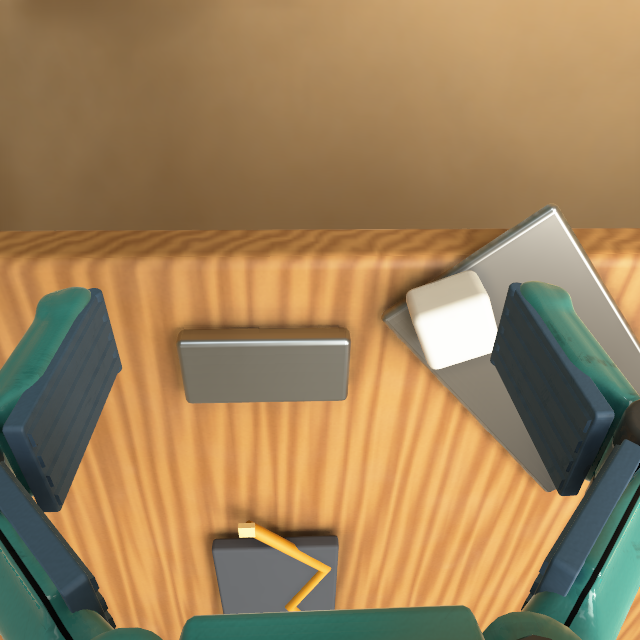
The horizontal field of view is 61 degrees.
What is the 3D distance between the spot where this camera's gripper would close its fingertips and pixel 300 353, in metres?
0.178

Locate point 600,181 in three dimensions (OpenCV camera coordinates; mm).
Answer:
(560, -276, 1088)

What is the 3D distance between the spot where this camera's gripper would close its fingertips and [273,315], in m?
0.180

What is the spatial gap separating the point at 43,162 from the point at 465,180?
806 mm

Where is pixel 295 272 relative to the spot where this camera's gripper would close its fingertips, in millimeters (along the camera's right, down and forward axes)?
(-11, -27, 162)

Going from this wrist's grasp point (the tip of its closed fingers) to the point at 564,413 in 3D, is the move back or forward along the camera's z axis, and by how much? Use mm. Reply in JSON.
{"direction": "back", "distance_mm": 30}

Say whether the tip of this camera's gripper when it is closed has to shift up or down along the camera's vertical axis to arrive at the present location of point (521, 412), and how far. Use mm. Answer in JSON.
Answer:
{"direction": "down", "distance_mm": 20}

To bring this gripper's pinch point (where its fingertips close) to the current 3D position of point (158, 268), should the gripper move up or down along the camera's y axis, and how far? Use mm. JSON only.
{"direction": "up", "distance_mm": 29}

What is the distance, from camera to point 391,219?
1.118 m

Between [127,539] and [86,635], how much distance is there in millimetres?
412

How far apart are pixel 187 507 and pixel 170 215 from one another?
78.6cm

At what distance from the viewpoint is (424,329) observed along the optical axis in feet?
0.909

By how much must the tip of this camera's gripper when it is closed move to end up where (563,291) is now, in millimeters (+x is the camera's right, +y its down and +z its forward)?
(59, -8, -10)

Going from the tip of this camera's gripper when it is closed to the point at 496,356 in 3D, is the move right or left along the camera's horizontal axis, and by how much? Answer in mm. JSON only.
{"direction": "right", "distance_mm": 48}

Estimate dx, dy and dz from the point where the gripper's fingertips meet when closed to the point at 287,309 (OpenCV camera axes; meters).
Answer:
(-0.016, -0.007, 0.176)

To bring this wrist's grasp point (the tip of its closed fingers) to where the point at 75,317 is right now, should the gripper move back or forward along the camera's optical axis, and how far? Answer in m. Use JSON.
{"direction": "back", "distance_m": 0.019}

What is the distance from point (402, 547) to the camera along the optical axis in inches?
18.27

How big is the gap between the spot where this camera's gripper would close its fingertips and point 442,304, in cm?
15.3

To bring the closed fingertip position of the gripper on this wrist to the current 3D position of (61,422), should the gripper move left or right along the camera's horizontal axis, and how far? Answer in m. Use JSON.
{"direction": "left", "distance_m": 0.047}

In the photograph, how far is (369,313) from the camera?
0.317 m
